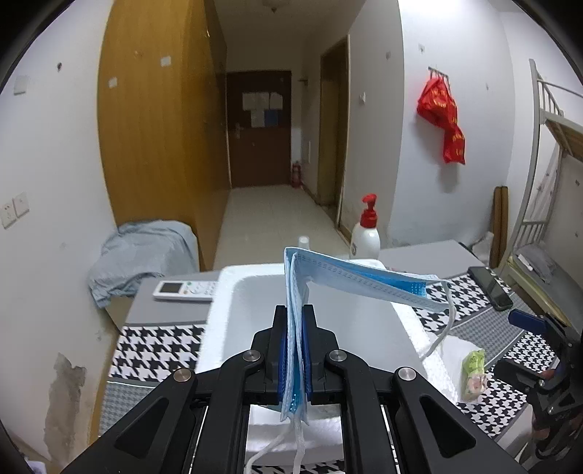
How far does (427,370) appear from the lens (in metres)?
0.121

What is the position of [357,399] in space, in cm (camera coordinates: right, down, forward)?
(1.9, 4.2, 5.3)

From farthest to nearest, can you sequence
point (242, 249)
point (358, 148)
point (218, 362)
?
point (242, 249), point (358, 148), point (218, 362)

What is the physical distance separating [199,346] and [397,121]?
4.907ft

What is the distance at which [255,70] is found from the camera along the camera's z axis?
265.7 cm

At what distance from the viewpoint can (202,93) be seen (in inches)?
52.60

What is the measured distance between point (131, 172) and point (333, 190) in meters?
2.344

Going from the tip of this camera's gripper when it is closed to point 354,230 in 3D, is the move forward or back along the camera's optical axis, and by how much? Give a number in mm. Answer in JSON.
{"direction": "forward", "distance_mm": 233}

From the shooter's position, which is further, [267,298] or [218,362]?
[267,298]

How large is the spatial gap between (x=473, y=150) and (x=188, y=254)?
2.217 m

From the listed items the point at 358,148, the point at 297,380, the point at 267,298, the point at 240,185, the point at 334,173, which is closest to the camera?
the point at 297,380

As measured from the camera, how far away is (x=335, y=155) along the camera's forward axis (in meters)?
2.565

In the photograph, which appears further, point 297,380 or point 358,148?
point 358,148

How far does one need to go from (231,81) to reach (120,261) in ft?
10.818

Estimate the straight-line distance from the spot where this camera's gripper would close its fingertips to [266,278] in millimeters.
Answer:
96

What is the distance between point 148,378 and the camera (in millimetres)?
252

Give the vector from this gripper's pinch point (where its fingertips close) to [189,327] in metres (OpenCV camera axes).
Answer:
(-0.182, 0.094, 0.218)

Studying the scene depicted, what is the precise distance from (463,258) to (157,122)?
1.507m

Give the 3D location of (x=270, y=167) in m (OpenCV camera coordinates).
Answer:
(-0.386, -1.465, 3.608)

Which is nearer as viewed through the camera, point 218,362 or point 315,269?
point 315,269

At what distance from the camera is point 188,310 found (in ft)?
1.252

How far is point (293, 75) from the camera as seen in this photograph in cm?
280.0

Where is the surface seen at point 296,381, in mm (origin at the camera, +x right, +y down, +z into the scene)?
(1, 53, 83)

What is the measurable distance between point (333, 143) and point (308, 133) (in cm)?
67.7

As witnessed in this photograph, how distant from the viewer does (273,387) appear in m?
0.064

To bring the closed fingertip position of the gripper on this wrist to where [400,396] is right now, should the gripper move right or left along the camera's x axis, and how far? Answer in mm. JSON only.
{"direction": "right", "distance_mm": 33}

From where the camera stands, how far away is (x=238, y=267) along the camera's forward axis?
9.08 inches
